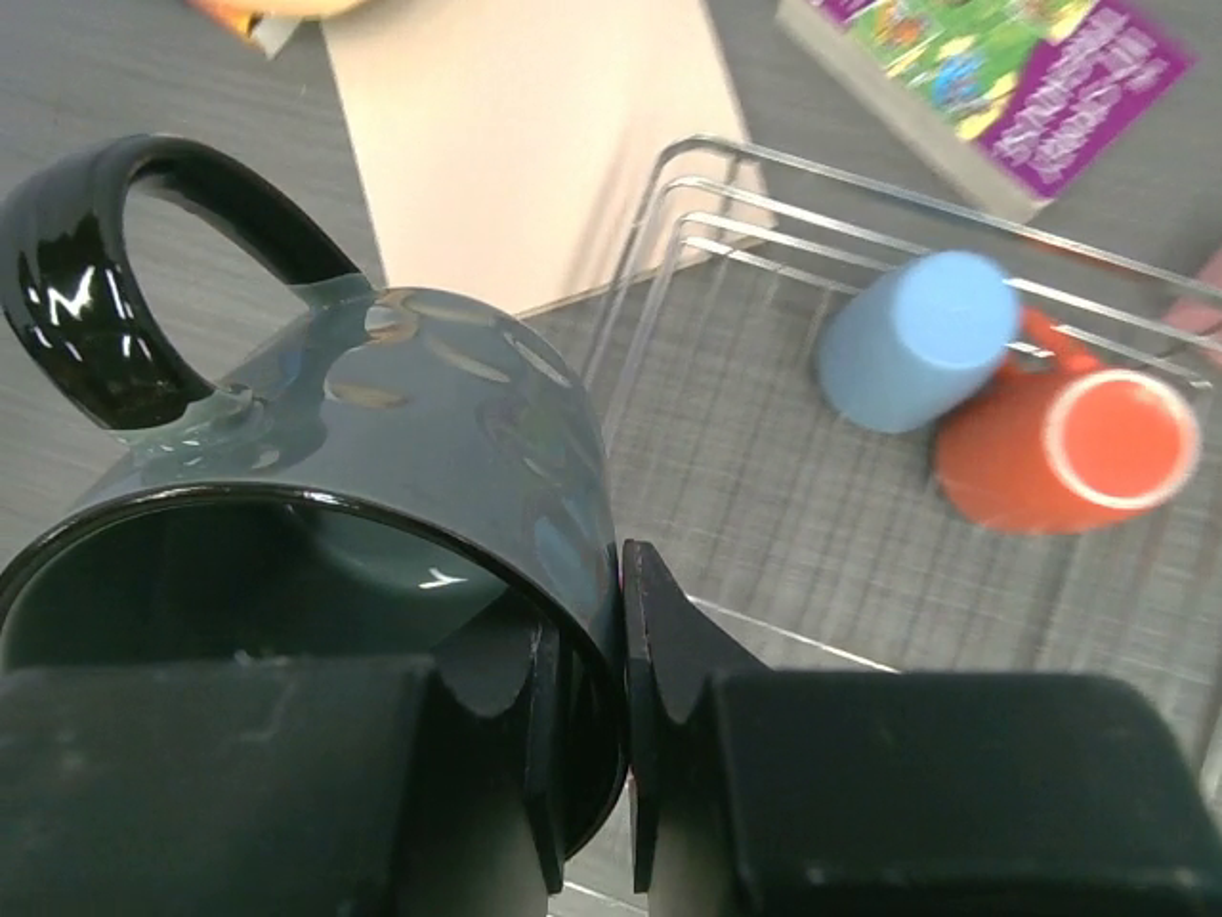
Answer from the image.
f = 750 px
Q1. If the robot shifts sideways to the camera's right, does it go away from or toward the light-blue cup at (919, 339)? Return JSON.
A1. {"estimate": "toward"}

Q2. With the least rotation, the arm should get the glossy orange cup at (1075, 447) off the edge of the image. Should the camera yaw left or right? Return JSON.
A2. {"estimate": "left"}

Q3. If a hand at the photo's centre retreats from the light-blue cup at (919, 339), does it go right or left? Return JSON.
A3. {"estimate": "left"}

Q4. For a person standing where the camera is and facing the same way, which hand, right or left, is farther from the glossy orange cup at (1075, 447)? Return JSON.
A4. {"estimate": "left"}

